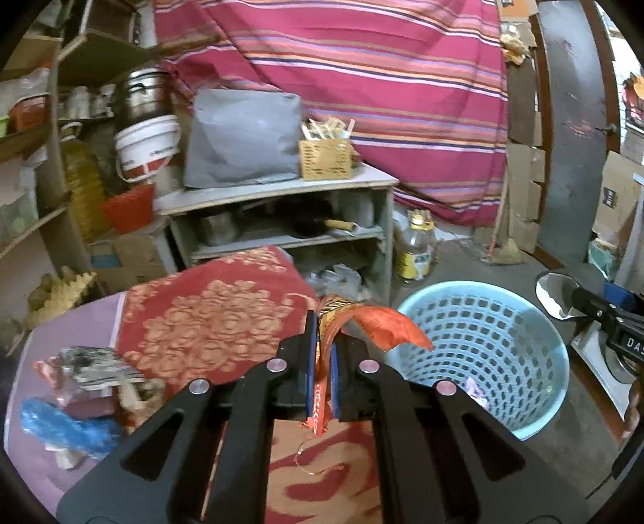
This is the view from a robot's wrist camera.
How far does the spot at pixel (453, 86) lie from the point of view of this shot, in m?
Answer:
The camera sees the spot at pixel (453, 86) at a depth of 0.890 meters.
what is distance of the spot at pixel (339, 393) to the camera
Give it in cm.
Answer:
The distance between the lens and the spot at pixel (339, 393) is 6.4 centimeters.
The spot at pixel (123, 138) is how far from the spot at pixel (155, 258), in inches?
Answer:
Measured point to point, the spot at pixel (155, 258) and the spot at pixel (123, 138) are 21.2 inches apart.
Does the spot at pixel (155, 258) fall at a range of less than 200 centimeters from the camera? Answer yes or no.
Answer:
yes
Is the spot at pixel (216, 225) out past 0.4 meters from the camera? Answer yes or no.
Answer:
yes
